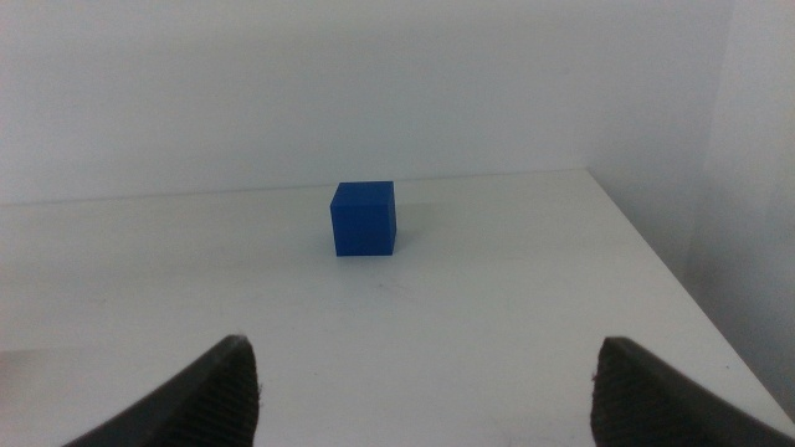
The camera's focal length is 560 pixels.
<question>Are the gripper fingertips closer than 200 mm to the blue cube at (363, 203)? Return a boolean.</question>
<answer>False</answer>
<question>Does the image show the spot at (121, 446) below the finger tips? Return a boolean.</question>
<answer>True</answer>
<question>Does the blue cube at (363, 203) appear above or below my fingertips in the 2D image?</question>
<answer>Above</answer>
